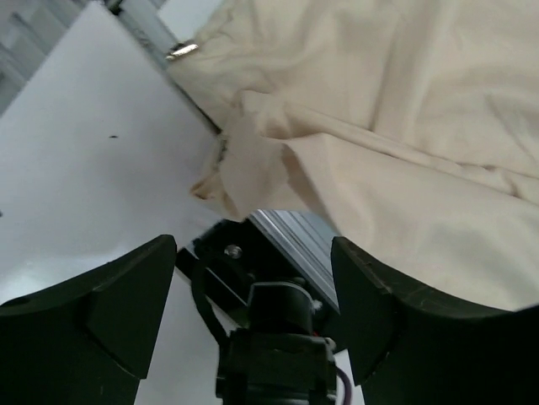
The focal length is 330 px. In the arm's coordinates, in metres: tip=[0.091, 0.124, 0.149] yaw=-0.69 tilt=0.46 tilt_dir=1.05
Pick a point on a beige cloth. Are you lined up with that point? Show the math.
Beige cloth: at (379, 116)
Where the gripper would land: (267, 173)
Error right in the picture ~ 0.084 m
Error up in the picture ~ 0.034 m
Picture right, in the arm's axes = (cos(yaw), sin(yaw)) = (cos(-0.69), sin(-0.69)) = (0.771, -0.637)
Picture up, in the arm's axes = (-sin(yaw), cos(yaw)) = (0.637, 0.771)
Move = error right * picture right + error up * picture up = 0.084 * (0.771, -0.637) + 0.034 * (0.637, 0.771) = (0.086, -0.027) m
Goal = tip + move = (0.091, 0.124) + (0.086, -0.027) = (0.177, 0.097) m
Length of the move = sqrt(0.086**2 + (-0.027)**2) = 0.090 m
Lined up (within 0.02 m)? 0.090 >= 0.02, so no
